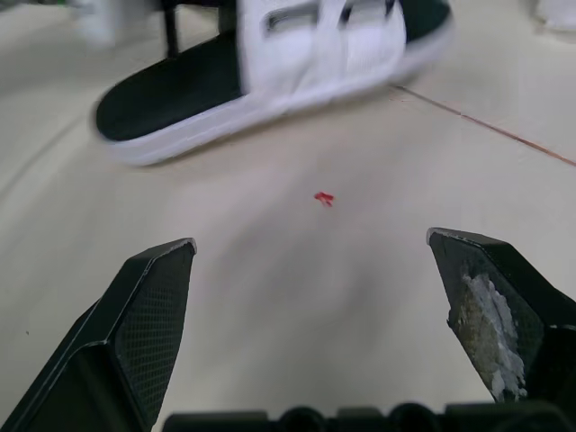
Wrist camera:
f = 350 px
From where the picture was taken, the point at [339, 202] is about 22.9 cm away.
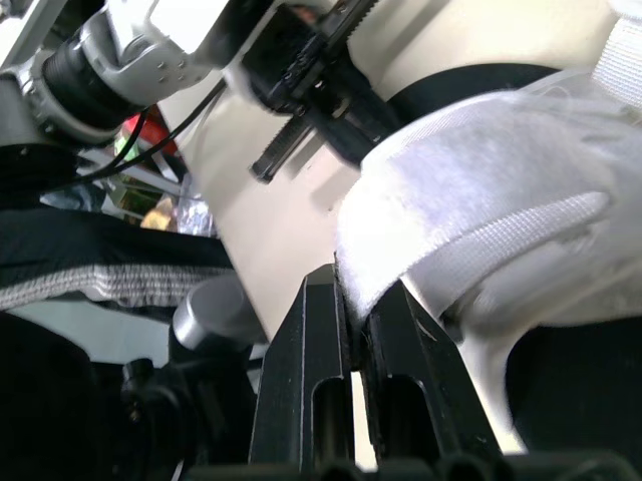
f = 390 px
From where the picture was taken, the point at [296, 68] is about 17.3 cm away.
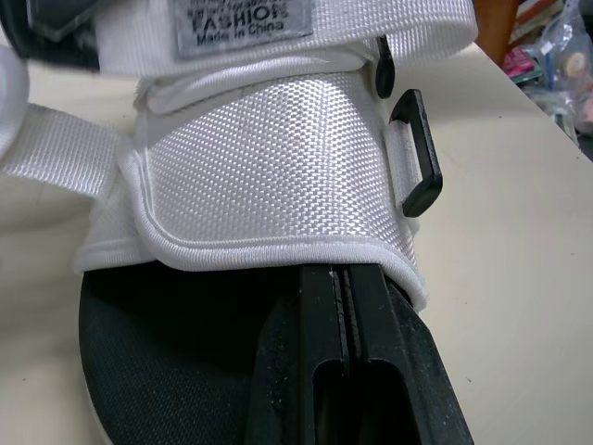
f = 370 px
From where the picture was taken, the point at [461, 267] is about 11.8 cm away.
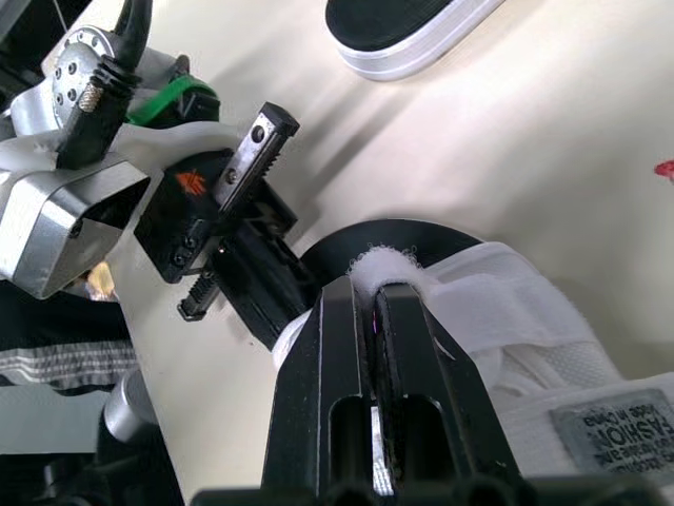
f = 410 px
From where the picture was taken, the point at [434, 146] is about 19.7 cm away.
